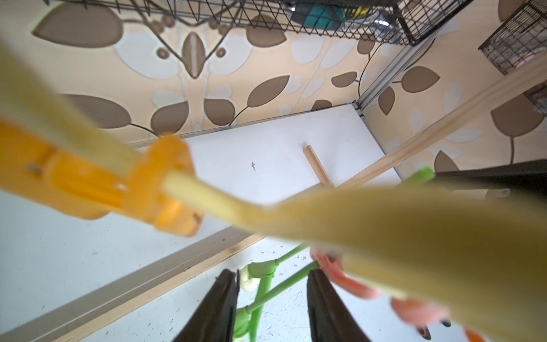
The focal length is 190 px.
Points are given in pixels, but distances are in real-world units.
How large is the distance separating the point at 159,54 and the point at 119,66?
0.058 metres

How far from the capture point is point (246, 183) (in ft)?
1.412

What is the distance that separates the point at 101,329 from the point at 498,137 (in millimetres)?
871

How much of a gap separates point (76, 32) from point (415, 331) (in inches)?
29.32

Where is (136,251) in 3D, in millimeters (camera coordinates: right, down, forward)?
(-228, 128, 319)

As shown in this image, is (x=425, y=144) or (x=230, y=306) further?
(x=425, y=144)

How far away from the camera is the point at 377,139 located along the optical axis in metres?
0.720

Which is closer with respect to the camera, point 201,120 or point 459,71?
point 201,120

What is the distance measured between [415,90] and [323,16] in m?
0.605

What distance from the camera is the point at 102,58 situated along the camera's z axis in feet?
0.842

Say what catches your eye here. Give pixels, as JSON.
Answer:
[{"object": "clothes hanger", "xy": [385, 233]}]

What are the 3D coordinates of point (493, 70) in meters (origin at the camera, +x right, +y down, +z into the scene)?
(0.519, -0.219, 0.447)

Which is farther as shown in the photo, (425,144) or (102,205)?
(425,144)

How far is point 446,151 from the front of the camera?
56.1cm

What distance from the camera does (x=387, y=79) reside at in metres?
0.626

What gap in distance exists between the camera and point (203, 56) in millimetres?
316

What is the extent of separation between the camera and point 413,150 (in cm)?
29.9

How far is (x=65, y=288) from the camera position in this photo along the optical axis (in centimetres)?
27.6
